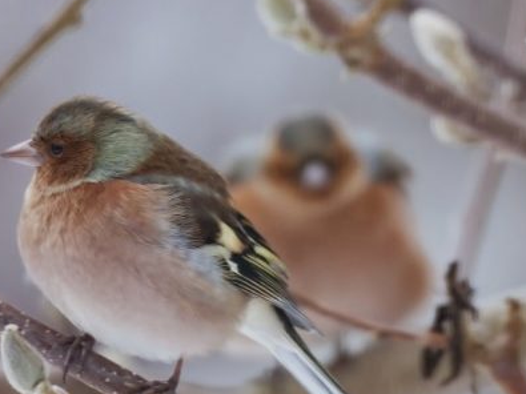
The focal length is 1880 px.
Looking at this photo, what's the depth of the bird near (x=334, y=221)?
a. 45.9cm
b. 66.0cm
b
